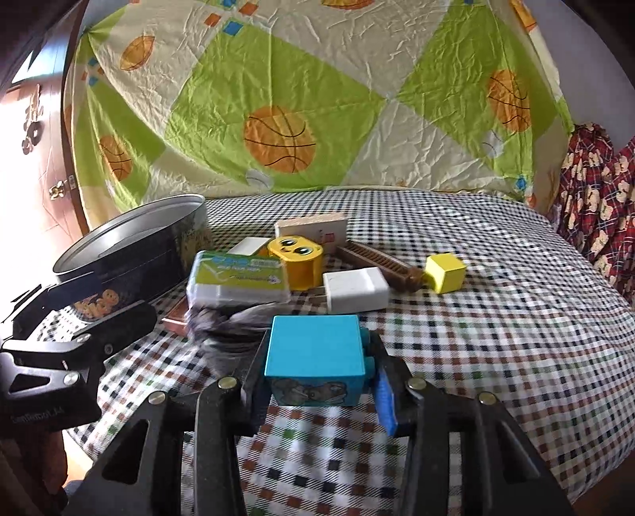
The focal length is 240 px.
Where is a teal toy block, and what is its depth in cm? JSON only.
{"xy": [315, 351], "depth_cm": 9.2}
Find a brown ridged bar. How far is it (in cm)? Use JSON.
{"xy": [377, 264], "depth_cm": 22.4}
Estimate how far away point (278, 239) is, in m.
0.25
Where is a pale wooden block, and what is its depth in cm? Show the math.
Position in the image: (311, 230)
Endpoints: (274, 233), (346, 233)
Apparent size = 346 - 274 = 72 px
Physical size: about 7.8 cm
Distance from the camera = focal length * physical size / apparent size = 240 * 7.8 / 72 = 26.0 cm
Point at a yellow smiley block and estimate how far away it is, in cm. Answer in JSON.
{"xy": [295, 258], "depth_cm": 21.0}
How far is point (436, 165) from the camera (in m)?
0.45
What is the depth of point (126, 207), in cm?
55.4
